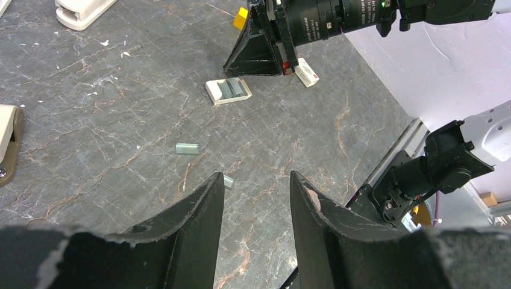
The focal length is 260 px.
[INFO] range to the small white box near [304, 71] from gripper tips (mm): 377
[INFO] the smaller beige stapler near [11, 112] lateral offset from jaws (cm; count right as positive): -19
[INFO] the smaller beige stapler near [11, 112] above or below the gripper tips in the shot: above
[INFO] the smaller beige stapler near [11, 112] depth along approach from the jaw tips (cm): 7
